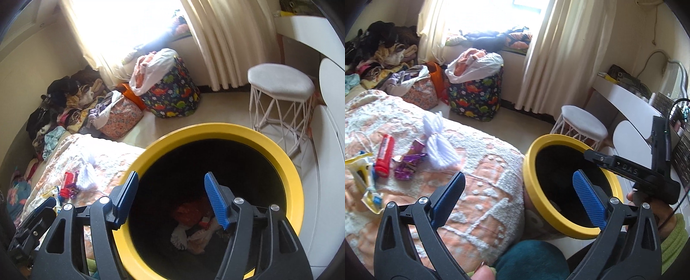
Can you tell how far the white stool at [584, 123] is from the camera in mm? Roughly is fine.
717 millimeters
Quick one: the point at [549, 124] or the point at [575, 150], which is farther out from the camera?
the point at [549, 124]
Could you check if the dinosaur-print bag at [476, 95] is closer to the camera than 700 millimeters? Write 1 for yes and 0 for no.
0
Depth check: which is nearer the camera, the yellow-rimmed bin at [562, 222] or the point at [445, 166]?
the yellow-rimmed bin at [562, 222]
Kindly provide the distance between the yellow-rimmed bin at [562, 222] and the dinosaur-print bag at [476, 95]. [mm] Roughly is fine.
1062 millimeters
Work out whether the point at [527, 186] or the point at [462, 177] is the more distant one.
the point at [527, 186]
